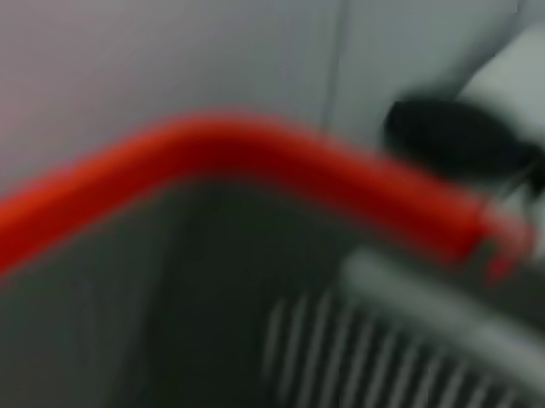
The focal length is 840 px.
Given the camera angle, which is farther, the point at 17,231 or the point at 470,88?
the point at 470,88

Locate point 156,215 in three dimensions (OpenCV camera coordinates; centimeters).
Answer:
(-4.4, 0.4, 32.5)

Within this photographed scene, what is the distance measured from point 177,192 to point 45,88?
0.204 ft

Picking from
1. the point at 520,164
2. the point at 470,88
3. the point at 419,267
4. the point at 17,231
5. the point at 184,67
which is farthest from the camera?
the point at 470,88

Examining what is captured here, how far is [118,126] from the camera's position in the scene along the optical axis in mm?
338

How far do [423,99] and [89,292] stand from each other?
9.00 inches

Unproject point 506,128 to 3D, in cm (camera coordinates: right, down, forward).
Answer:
(12.7, -4.1, 45.3)

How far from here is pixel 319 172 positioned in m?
0.315

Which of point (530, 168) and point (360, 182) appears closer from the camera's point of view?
point (360, 182)

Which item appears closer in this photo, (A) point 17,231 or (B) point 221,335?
(A) point 17,231

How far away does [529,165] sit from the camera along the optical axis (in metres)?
0.436

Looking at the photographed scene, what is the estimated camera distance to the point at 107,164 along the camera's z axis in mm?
292

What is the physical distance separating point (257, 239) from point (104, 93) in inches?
3.25

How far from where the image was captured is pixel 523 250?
0.923 feet

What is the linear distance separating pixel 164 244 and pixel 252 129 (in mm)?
61

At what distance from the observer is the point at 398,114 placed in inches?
17.93

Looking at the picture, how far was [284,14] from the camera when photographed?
407mm

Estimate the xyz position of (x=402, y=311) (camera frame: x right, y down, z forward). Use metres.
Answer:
(0.051, 0.043, 0.333)

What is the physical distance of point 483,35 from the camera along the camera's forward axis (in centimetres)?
73.5

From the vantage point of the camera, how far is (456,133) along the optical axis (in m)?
0.445

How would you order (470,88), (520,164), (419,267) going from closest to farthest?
(419,267)
(520,164)
(470,88)

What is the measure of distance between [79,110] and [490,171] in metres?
0.216

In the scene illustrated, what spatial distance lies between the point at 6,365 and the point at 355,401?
0.495 feet
